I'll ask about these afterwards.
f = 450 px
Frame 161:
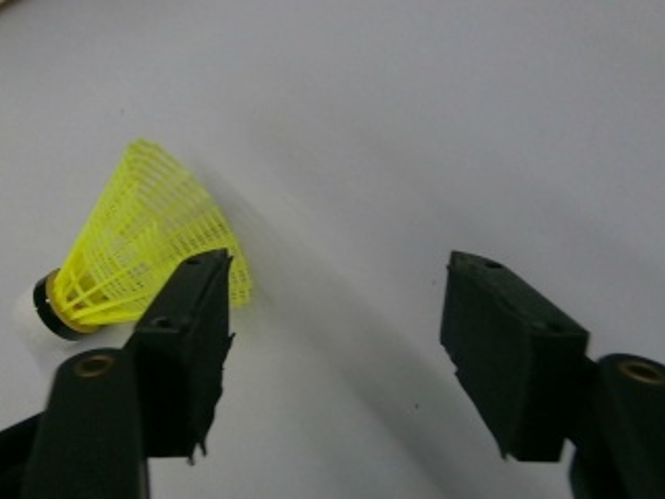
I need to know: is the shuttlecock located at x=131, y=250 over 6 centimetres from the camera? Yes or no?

yes

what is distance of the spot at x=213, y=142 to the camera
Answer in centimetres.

20.4

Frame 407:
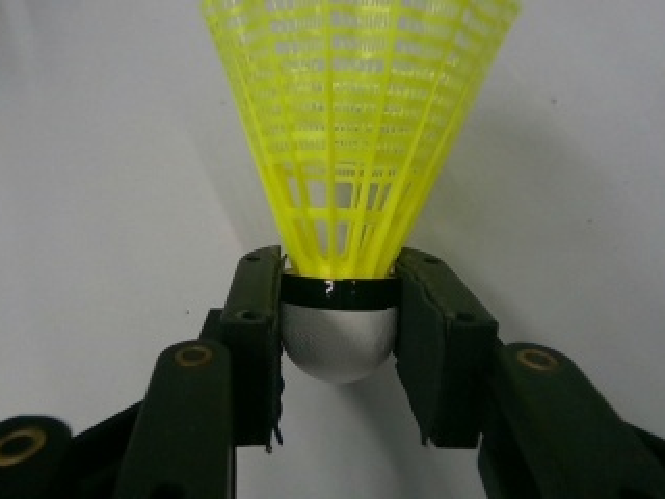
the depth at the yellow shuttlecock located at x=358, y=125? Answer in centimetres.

7.0

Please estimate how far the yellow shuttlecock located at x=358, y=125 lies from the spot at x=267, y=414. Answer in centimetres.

4.8

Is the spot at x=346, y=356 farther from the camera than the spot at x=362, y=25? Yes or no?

yes

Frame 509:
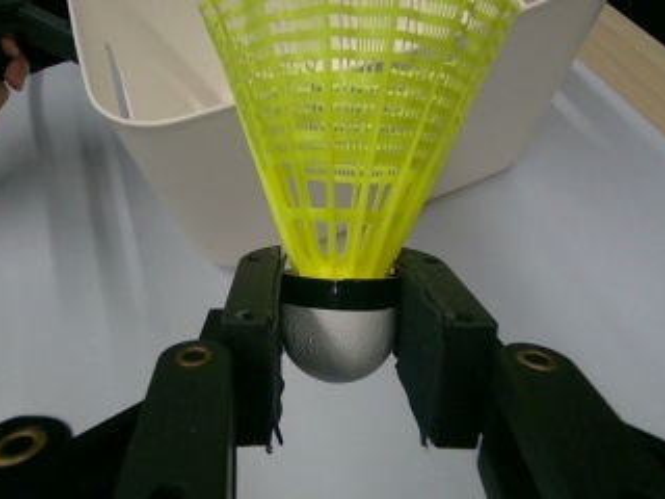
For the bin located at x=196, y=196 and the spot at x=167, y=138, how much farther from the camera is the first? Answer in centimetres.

4.1

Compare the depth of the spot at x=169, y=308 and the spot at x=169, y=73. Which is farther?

spot at x=169, y=73

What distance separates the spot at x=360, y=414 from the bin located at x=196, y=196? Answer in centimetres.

15.1

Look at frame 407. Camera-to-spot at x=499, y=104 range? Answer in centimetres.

14.1

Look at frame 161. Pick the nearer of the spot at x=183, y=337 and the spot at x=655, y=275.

spot at x=183, y=337

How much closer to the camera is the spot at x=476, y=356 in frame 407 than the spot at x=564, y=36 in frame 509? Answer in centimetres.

15.6

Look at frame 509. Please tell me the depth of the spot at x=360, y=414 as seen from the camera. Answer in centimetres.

25.8

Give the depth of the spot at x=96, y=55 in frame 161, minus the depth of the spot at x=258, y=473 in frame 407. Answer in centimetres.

11.4

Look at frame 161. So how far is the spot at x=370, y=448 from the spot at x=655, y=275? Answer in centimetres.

11.6

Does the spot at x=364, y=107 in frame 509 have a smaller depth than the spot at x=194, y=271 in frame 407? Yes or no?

yes

